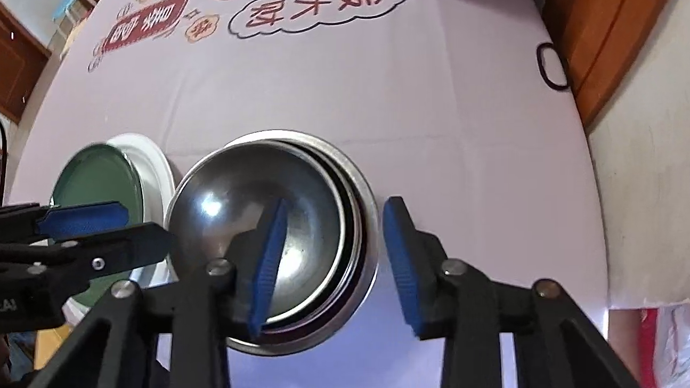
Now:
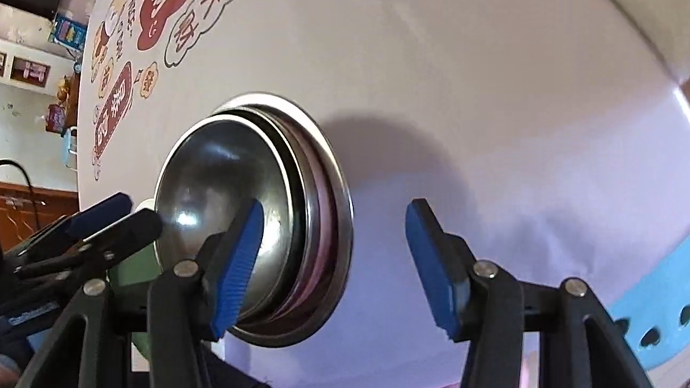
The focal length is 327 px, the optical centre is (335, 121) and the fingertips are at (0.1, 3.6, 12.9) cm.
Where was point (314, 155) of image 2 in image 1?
[361, 224]
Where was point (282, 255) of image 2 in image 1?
[309, 291]
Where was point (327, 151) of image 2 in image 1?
[375, 227]
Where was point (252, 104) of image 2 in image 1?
[324, 153]
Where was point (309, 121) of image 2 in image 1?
[369, 196]
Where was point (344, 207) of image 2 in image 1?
[369, 278]
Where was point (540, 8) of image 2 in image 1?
[558, 208]
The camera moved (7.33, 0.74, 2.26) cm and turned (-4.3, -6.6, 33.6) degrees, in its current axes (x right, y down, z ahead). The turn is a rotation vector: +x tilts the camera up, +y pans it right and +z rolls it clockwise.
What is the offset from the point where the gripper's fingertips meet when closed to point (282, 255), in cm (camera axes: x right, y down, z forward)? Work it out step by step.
Same point in image 1: (309, 291)
Lens distortion: too large to triangulate
Estimated depth ≈ 12.9 cm
Right of the camera ≈ -2.2 cm
Down from the camera ≈ 5.7 cm
From the fingertips = (right, down, depth) − fingertips = (-2.2, 5.7, 12.9) − (0.1, 3.6, 12.9) = (-2.3, 2.1, 0.0) cm
If I closed now, would that point be between the fingertips? no
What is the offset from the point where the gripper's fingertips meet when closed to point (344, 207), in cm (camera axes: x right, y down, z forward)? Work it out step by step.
Same point in image 1: (369, 278)
Lens distortion: too large to triangulate
Estimated depth ≈ 13.8 cm
Right of the camera = (x − centre x) × depth / focal length = (344 − 335) × 13.8 / 327 = 0.4 cm
Down from the camera = (y − centre y) × depth / focal length = (207 − 121) × 13.8 / 327 = 3.6 cm
From the fingertips = (right, down, depth) − fingertips = (0.4, 3.6, 13.8) − (0.1, 3.6, 12.9) = (0.3, 0.0, 0.9) cm
If I closed now, would that point be between the fingertips? maybe
